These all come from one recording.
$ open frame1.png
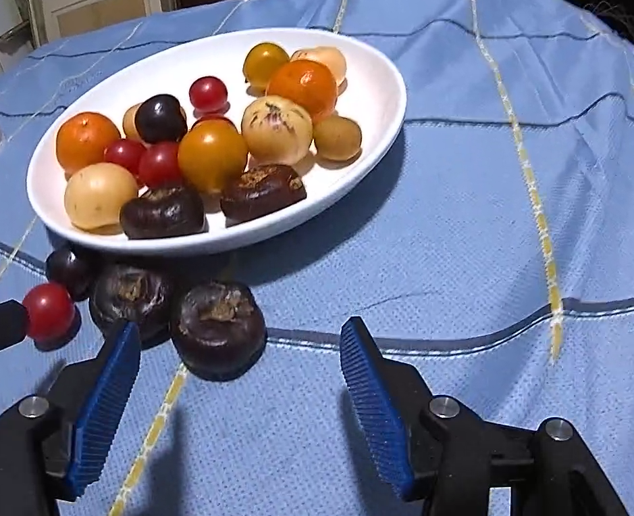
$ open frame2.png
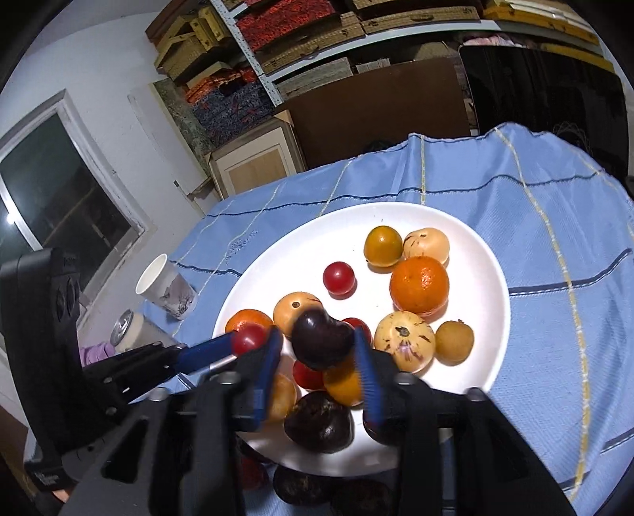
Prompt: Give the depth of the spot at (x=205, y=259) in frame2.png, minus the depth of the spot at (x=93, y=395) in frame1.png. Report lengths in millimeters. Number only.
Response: 348

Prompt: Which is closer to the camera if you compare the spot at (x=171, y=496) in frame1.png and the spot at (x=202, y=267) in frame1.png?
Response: spot at (x=171, y=496) in frame1.png

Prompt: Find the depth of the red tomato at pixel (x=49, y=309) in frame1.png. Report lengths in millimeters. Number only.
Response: 167

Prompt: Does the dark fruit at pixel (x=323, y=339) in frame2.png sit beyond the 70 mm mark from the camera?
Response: Yes.

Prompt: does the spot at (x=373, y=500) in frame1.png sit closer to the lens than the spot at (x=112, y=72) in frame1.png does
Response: Yes.

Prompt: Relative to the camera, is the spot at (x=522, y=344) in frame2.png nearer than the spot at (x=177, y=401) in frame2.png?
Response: No.

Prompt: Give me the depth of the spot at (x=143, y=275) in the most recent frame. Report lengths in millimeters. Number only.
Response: 307

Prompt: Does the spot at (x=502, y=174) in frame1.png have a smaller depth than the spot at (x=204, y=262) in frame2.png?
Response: Yes.

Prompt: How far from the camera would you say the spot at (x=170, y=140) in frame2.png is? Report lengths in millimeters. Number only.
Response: 1138

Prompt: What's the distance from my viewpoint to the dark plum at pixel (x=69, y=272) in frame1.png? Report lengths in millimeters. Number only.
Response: 185

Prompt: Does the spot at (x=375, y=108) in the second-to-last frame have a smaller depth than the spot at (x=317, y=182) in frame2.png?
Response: Yes.

